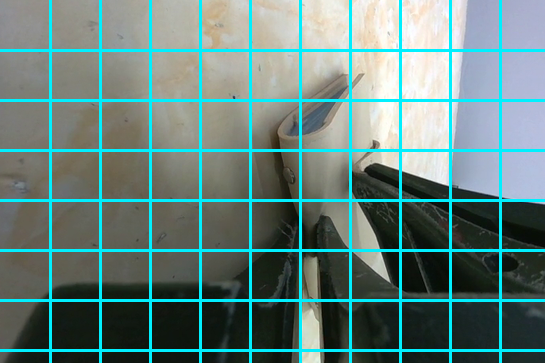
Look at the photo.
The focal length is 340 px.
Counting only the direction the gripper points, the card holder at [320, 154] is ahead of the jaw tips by 0.5 cm.
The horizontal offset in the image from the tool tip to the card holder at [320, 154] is 0.4 cm right.
